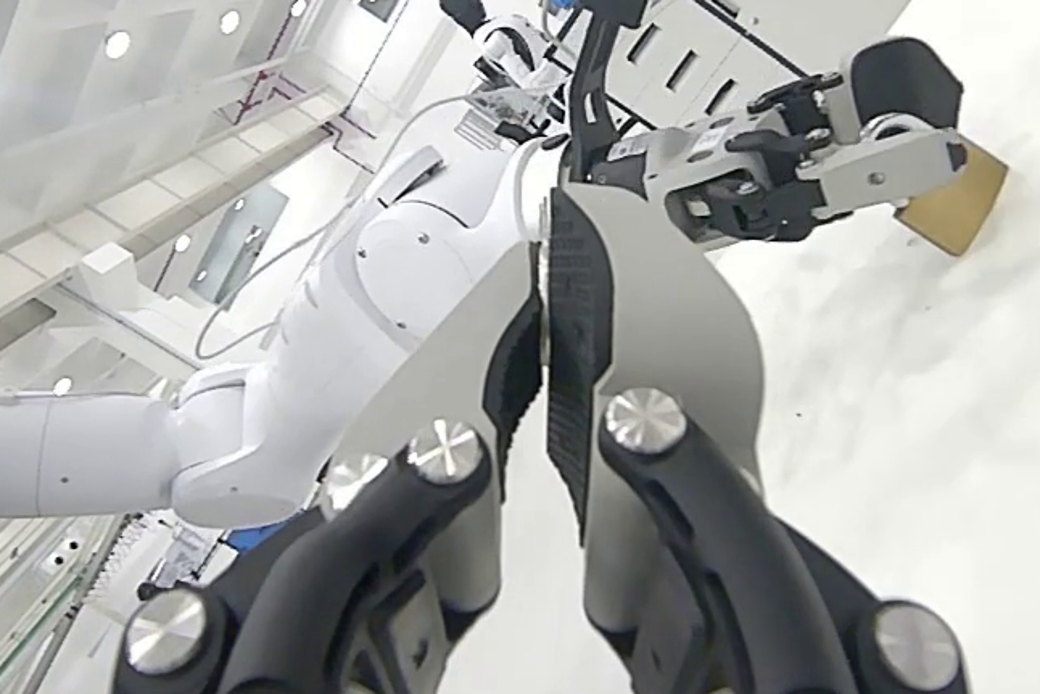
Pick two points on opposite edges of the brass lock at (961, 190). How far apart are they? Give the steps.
Real size ≈ 4.4 cm
Edges: (925, 239), (990, 153)
Size in pixels = √((990 − 925)² + (239 − 153)²) = 108 px
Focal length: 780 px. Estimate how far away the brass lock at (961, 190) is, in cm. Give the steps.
Distance from the camera = focal length × real size ÷ size in pixels = 780 × 4.4 ÷ 108 = 31.8 cm
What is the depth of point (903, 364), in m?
0.317
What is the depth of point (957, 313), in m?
0.305
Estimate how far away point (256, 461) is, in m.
0.502
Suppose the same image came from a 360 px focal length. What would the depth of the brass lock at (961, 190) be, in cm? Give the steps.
Distance from the camera = focal length × real size ÷ size in pixels = 360 × 4.4 ÷ 108 = 14.7 cm
